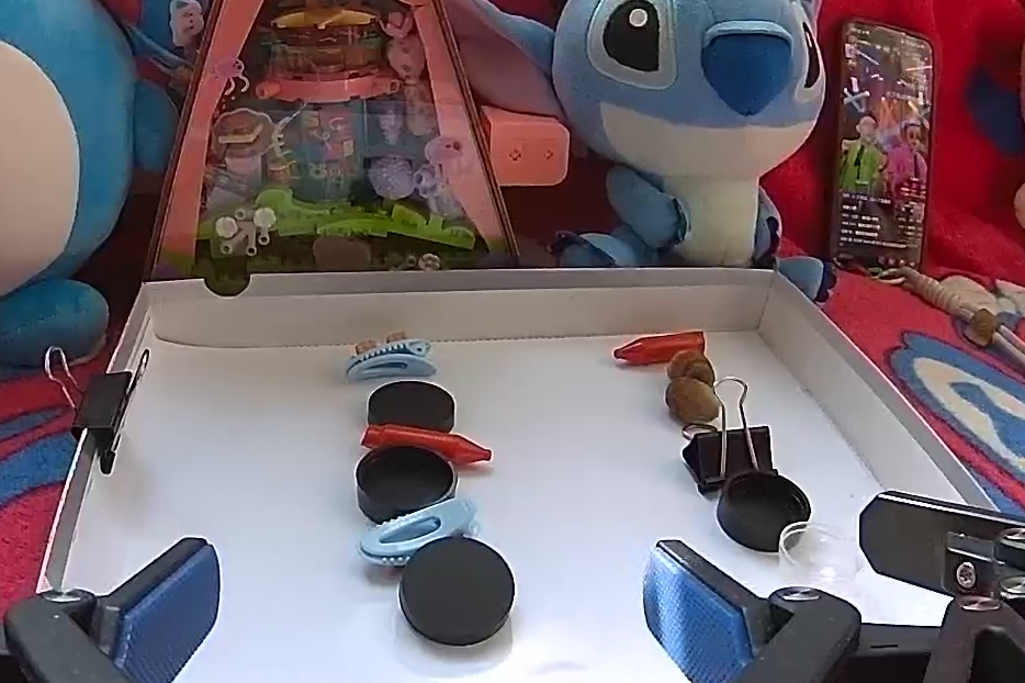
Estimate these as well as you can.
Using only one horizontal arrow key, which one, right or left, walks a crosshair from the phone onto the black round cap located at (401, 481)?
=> left
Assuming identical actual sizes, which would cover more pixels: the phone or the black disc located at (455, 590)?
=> the black disc
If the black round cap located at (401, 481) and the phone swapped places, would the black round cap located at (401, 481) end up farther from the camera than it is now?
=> yes
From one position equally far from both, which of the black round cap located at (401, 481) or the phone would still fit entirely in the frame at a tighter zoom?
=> the black round cap
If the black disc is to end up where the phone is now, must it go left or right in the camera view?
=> right
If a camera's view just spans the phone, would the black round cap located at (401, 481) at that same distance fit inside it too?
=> yes
